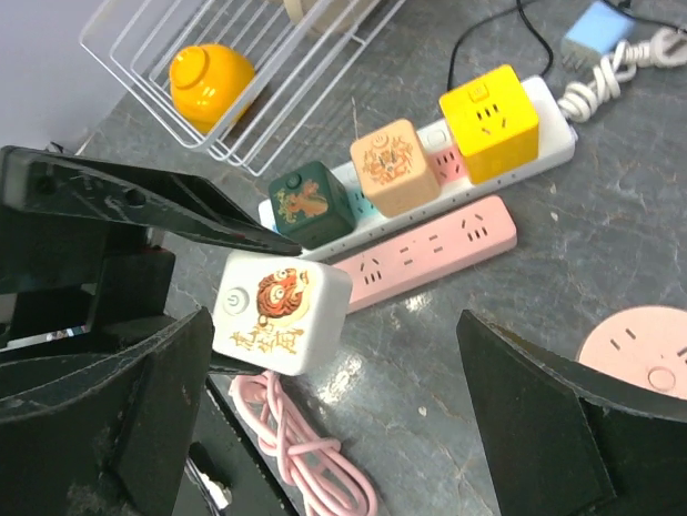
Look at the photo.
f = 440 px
<question>How far does the spot at column 148, row 185 sit from the pink strip at column 427, row 252 in cm? Format: JSON</question>
<answer>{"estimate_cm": 24.0}</answer>
<question>What's nearer the camera in this picture, the spot at column 124, row 461 or the pink strip at column 427, row 252? Format: JSON</question>
<answer>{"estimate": "spot at column 124, row 461"}</answer>
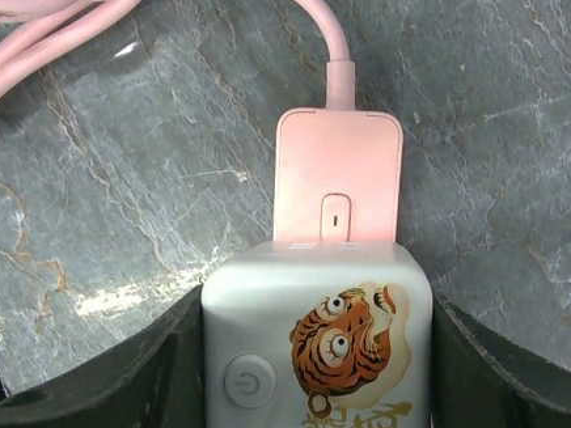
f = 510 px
<question>How far does the tiger cube plug at column 317, row 348 sit from the pink power strip at column 337, row 178 in cm? Format: JSON</question>
<answer>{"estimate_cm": 7.2}</answer>
<question>What's nearer the camera in this picture, the tiger cube plug at column 317, row 348 or the spot at column 71, row 100? Format: JSON</question>
<answer>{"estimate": "tiger cube plug at column 317, row 348"}</answer>
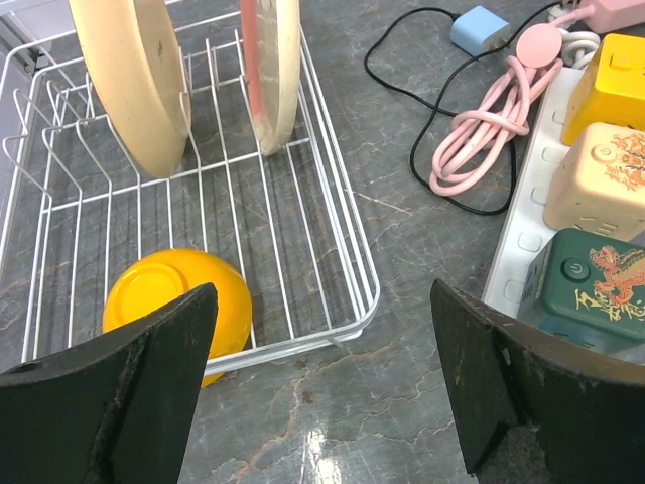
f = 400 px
<question>How far does the beige plate at column 127, row 72 sit from the white power strip at column 525, row 242 in cm? Format: JSON</question>
<answer>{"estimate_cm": 30.0}</answer>
<question>What's nearer the camera in this picture, the white power strip at column 525, row 242 or the blue plug at column 479, row 28? Format: JSON</question>
<answer>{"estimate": "white power strip"}</answer>
